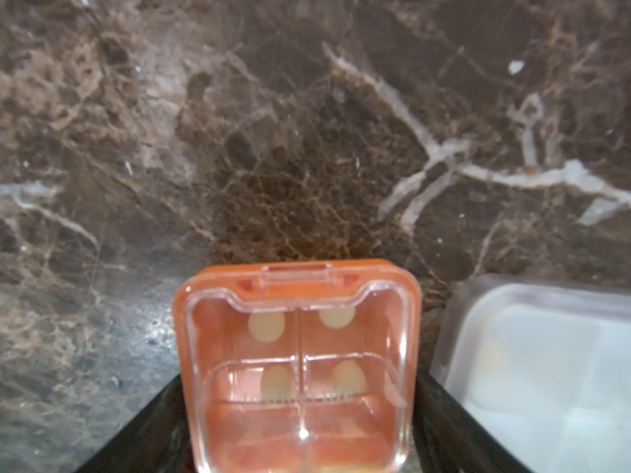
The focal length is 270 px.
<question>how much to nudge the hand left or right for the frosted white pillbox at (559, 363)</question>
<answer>79 millimeters to the right</answer>
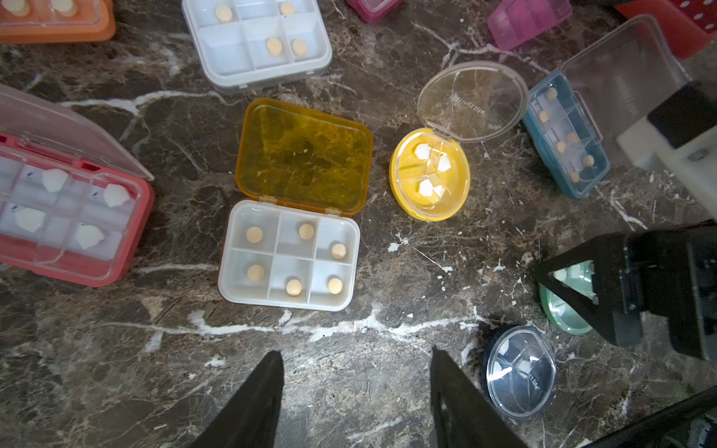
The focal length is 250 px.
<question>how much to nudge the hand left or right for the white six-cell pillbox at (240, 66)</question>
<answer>83 millimeters to the left</answer>
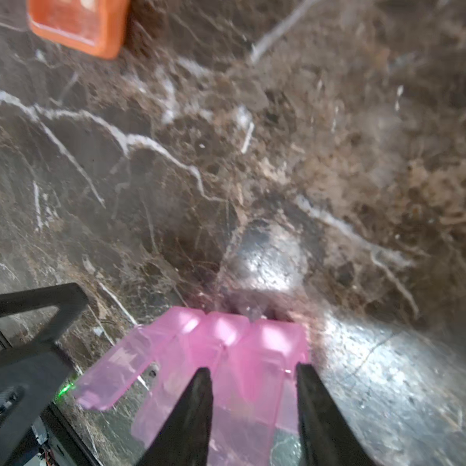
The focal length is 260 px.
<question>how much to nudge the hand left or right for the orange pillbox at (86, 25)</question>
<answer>84 millimeters to the left</answer>
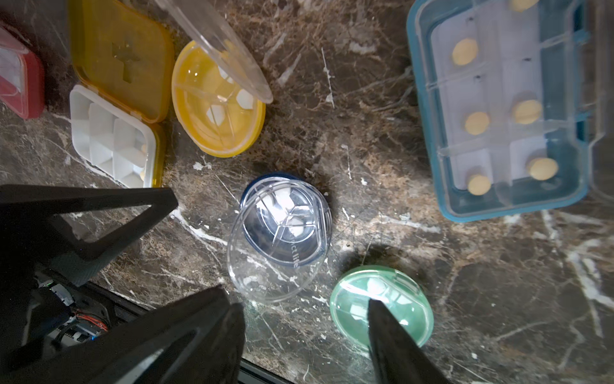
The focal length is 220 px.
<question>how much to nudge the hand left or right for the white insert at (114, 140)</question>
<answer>170 millimeters to the left</answer>
